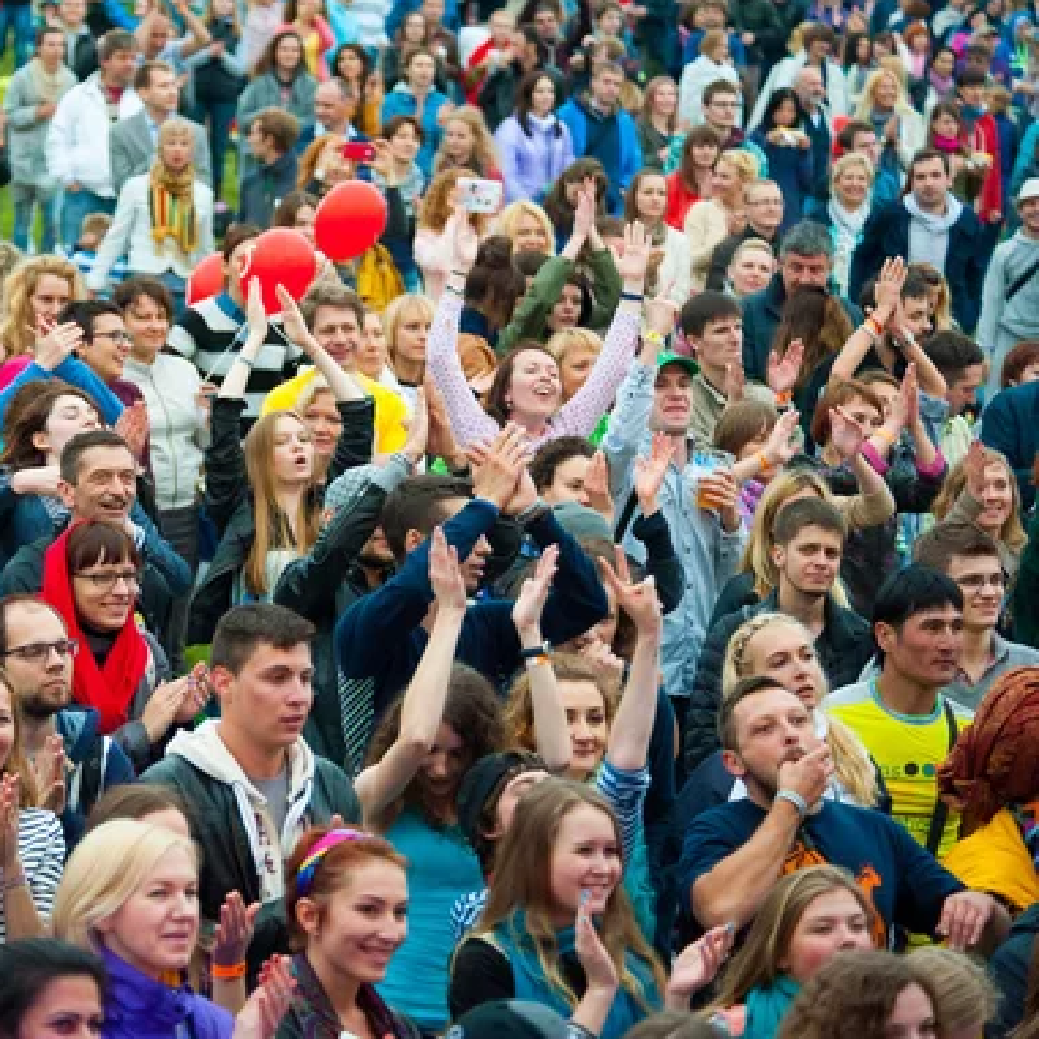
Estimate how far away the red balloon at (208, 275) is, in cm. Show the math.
Edges: (221, 251), (187, 305)
Real size: about 28.1 cm
Size in pixels = sqrt((221 - 187)^2 + (305 - 251)^2) = 64 px
Focal length: about 5060 px
Depth = focal length * real size / size in pixels = 5060 * 28.1 / 64 = 2221.7 cm
